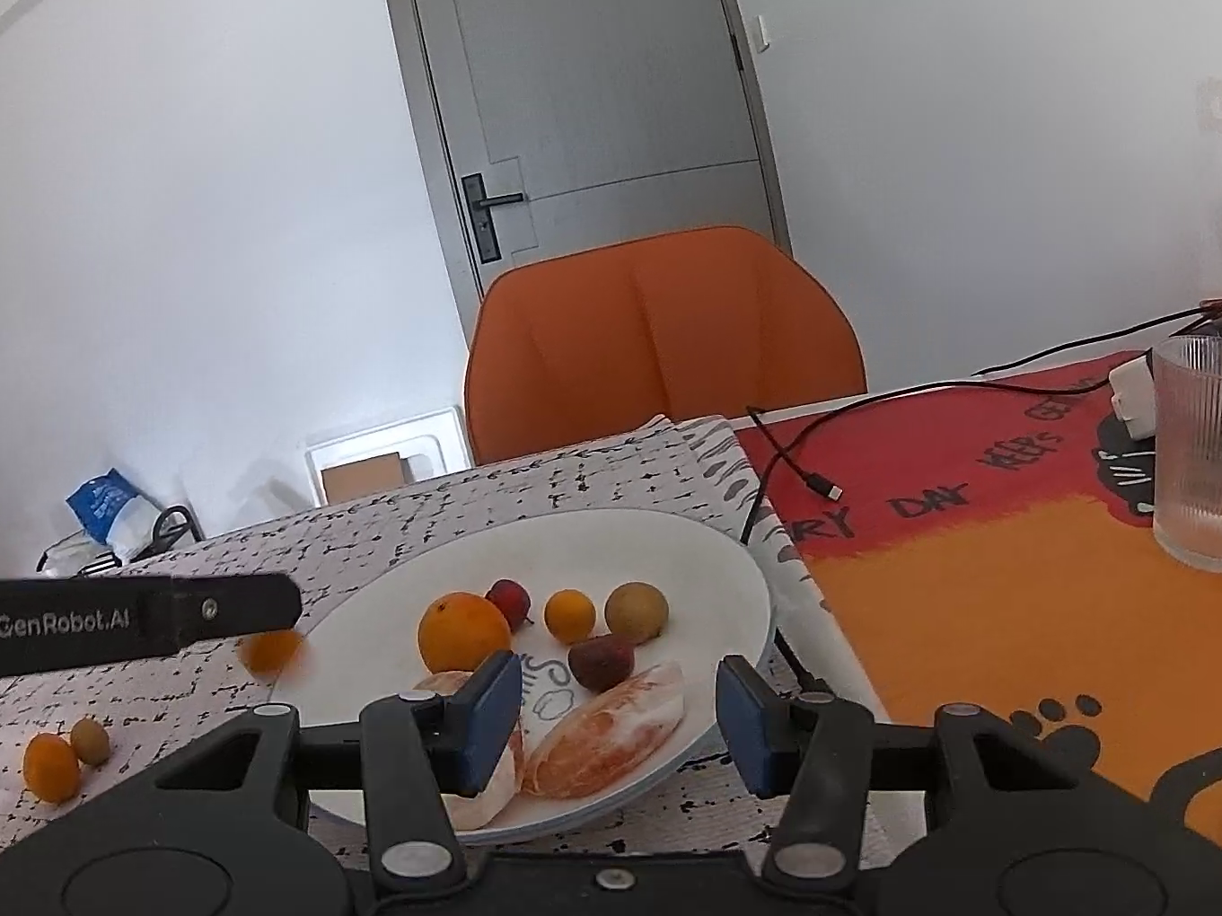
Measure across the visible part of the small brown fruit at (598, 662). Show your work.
Actual span ≈ 2.5 cm
Edges: (574, 675), (630, 647)
Span in pixels = √((630 - 574)² + (675 - 647)²) = 63 px
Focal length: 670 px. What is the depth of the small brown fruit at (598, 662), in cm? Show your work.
Distance from the camera = focal length × actual span / span in pixels = 670 × 2.5 / 63 = 26.6 cm
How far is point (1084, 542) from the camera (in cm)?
28.5
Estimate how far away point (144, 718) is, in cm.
30.2
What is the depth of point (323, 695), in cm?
25.7
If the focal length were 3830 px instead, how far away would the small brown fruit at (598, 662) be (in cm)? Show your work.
Distance from the camera = focal length × actual span / span in pixels = 3830 × 2.5 / 63 = 152.0 cm
